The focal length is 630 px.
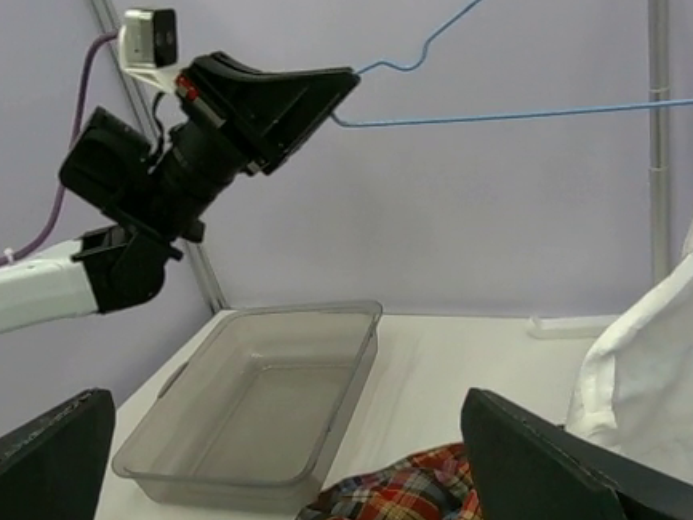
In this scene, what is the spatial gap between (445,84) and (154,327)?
0.727 meters

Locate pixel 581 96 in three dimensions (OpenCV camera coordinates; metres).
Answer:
(0.314, -0.217, 0.888)

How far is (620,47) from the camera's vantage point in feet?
2.763

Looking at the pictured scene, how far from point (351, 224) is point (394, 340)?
22.2 cm

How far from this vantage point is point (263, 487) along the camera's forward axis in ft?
2.391

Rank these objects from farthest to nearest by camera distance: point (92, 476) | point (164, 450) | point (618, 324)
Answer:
point (164, 450) → point (618, 324) → point (92, 476)

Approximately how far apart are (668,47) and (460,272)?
1.504ft

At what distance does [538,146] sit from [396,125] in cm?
21.7

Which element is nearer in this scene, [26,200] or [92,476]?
[92,476]

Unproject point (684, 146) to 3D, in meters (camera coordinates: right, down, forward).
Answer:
(0.438, -0.146, 0.867)

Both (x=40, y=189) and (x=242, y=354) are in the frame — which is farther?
(x=242, y=354)

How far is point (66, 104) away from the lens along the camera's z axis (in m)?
1.070

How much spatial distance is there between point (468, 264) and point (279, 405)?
0.398m

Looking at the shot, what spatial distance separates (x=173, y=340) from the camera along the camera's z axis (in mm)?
1294

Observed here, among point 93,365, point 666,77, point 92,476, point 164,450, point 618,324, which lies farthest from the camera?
point 93,365

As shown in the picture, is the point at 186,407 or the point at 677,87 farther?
the point at 186,407

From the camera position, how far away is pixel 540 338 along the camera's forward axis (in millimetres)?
1003

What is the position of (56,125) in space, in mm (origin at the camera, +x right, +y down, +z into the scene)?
(-497, -231, 1052)

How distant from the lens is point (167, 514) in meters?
0.829

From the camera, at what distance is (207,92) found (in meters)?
0.471

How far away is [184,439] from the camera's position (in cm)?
95.0

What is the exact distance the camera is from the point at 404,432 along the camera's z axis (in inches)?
34.40

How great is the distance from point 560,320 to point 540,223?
15.8 centimetres
